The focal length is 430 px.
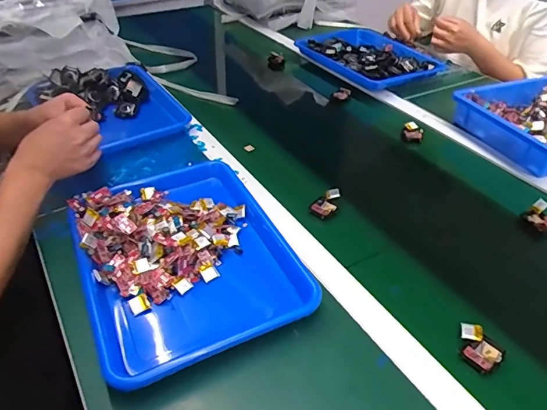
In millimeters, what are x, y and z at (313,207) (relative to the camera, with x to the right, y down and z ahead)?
(60, 3, 655)

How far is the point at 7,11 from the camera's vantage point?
870 mm

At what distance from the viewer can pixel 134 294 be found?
519 millimetres

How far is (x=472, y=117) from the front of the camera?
821 mm

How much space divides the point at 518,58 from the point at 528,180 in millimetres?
494

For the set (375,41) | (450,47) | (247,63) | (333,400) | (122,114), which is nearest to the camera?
(333,400)

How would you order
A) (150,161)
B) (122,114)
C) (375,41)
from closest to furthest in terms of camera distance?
1. (150,161)
2. (122,114)
3. (375,41)

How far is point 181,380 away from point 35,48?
31.42 inches

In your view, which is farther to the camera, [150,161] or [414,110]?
[414,110]

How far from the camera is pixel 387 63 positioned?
3.250 feet

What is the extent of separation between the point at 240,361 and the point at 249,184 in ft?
1.052

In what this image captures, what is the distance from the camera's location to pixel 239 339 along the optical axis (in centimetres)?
45.8

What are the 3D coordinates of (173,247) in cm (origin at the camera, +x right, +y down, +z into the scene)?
(-12.6, 5.3, 54.9)

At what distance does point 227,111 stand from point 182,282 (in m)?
1.186

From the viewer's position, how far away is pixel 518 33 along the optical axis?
3.403 ft

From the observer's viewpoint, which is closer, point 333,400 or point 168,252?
point 333,400

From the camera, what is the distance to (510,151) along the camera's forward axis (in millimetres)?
782

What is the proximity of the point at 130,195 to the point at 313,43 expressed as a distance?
65.7 cm

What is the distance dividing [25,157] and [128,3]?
1.358m

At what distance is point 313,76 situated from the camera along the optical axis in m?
1.160

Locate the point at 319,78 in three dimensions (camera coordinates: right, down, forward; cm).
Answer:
(12.2, -33.5, 115.3)

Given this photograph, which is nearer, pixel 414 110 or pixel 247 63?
pixel 414 110

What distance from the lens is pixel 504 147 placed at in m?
0.789
